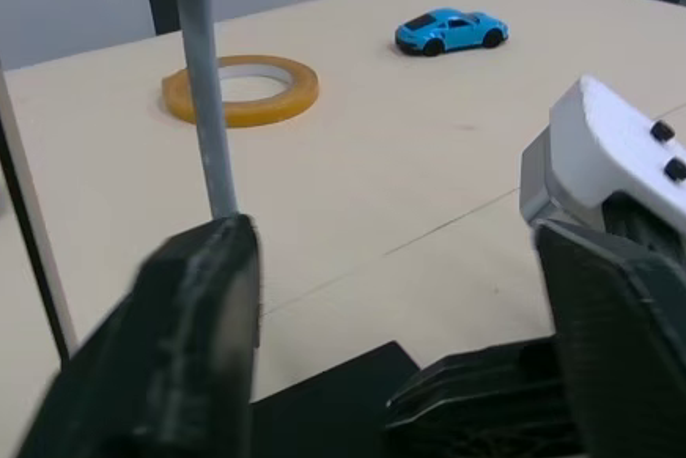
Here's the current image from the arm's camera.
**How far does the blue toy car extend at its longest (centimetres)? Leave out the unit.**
9.8

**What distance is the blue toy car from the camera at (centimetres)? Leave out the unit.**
52.6

